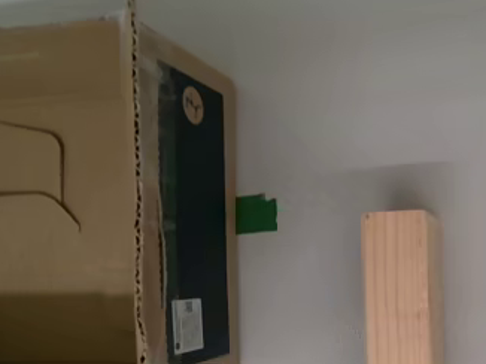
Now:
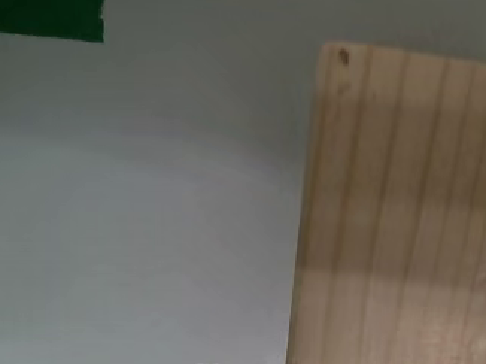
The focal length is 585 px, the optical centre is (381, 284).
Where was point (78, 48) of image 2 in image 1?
[272, 234]
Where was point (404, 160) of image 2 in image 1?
[389, 242]
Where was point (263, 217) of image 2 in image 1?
[350, 286]
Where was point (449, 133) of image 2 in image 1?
[400, 231]
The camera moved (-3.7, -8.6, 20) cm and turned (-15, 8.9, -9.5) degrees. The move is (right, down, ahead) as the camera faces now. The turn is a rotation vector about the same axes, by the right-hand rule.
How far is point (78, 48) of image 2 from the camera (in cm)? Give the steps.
In image 1: (272, 234)
Lens distortion: small
With the camera's turn undone = (272, 234) rotated by (15, -8.9, 9.5) degrees = (188, 39)
Shift in x = 188 - 78 = 110 px
Pixels from centre = 188 - 381 = -193 px
Depth = (focal length * move right - pixels from centre * move ahead) / shift = (585 * (-3.7) - (-193) * 20) / 110 = (-2164.5 - (-3860)) / 110 = 1695.5 / 110 = 15.4 cm
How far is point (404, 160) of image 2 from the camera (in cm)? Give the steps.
In image 1: (389, 242)
Lens distortion: small
With the camera's turn undone = (389, 242) rotated by (15, -8.9, 9.5) degrees = (316, 75)
Shift in x = 316 - 404 = -88 px
Pixels from centre = 316 - 381 = -65 px
Depth = (focal length * move right - pixels from centre * move ahead) / shift = (585 * (-3.7) - (-65) * 20) / (-88) = (-2164.5 - (-1300)) / (-88) = -864.5 / (-88) = 9.8 cm
